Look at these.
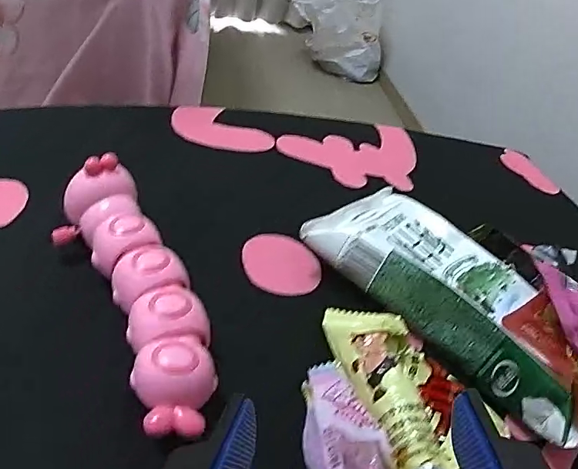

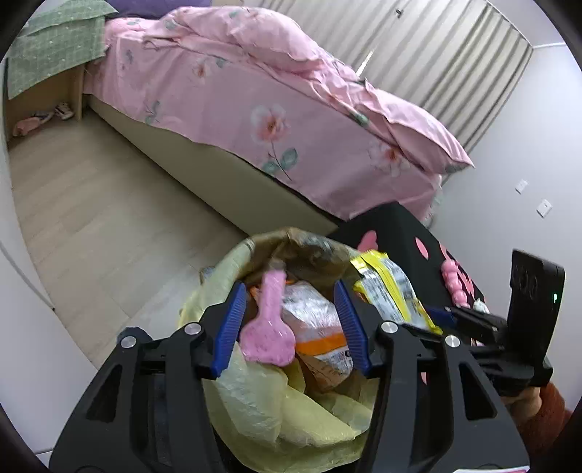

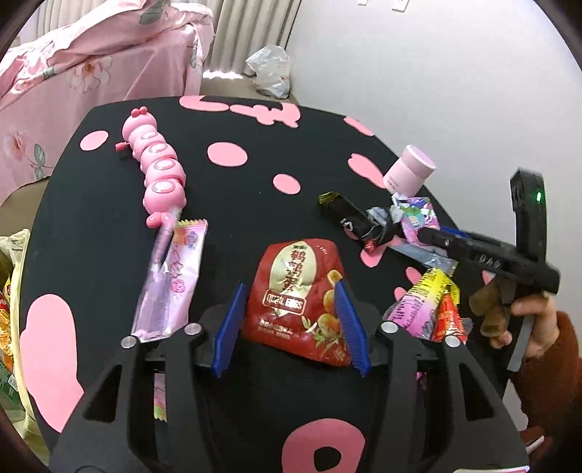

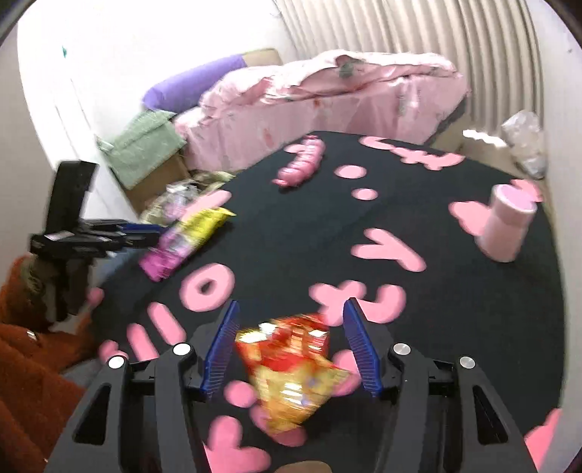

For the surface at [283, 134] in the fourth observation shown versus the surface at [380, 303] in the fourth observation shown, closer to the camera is the surface at [380, 303] in the fourth observation shown.
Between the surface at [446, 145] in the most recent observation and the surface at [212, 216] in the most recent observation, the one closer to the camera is the surface at [212, 216] in the most recent observation.
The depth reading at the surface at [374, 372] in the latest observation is 6.6 centimeters.
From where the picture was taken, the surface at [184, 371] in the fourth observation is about 6.4 centimeters away.
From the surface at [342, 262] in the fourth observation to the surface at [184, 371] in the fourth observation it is 18.1 centimeters.
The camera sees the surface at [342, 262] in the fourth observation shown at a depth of 22.1 centimeters.
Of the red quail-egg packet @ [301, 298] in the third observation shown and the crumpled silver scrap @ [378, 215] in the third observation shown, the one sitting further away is the crumpled silver scrap.
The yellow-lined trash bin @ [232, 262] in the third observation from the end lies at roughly 17.4 centimeters from the camera.
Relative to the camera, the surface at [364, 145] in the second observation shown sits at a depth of 48.5 centimeters.
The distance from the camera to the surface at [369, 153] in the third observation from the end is 49.1 centimeters.
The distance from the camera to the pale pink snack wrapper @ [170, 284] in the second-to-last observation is 10.3 centimeters.
